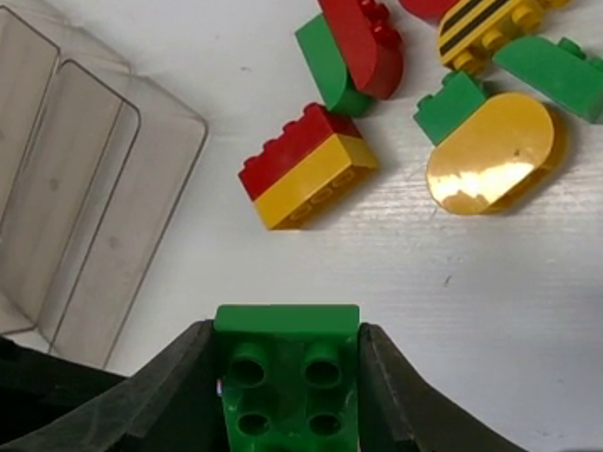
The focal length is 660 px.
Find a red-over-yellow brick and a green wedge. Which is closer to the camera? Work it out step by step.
Red-over-yellow brick: pixel (309, 165), depth ≈ 34.5 cm
Green wedge: pixel (565, 76), depth ≈ 27.6 cm
Compare the depths: 27.6 < 34.5
Answer: green wedge
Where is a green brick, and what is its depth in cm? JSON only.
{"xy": [284, 422], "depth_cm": 15.0}
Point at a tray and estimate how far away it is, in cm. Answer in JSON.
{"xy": [31, 162], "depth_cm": 51.2}
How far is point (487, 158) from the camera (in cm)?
29.5
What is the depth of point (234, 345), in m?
0.142
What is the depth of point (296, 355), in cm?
14.1
